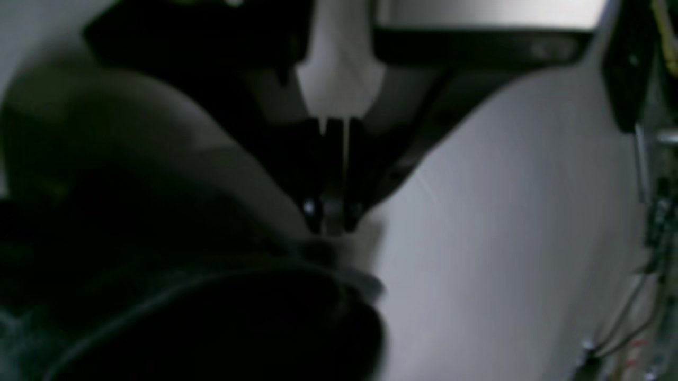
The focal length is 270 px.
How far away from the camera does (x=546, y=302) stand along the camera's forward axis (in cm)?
35.3

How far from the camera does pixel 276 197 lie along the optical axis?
0.521 feet

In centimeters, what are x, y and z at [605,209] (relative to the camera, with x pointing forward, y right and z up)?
(46.7, 44.1, -3.4)

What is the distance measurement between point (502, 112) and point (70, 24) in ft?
1.088

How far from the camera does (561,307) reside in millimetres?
378

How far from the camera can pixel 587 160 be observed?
41.9 centimetres

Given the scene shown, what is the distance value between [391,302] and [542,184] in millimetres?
260

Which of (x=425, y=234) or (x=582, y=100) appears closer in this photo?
(x=425, y=234)

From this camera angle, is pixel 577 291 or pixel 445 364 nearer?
pixel 445 364

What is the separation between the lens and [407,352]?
22.2 centimetres

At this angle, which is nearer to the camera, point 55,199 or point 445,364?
point 55,199

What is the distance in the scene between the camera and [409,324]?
22.3cm

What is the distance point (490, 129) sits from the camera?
11.04 inches

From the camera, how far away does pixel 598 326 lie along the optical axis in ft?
1.535

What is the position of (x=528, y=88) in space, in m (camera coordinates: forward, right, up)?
(0.318, 0.213, 0.113)

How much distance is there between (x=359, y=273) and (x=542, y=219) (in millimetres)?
276

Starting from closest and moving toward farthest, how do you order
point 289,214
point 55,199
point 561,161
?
1. point 55,199
2. point 289,214
3. point 561,161

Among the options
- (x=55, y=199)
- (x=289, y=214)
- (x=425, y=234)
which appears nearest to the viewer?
(x=55, y=199)

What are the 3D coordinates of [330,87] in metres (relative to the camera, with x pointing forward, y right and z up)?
(0.178, -0.005, 0.067)

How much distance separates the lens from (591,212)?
431 mm

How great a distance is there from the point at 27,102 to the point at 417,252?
239mm

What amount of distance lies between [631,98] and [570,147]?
218mm

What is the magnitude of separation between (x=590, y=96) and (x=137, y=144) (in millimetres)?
564
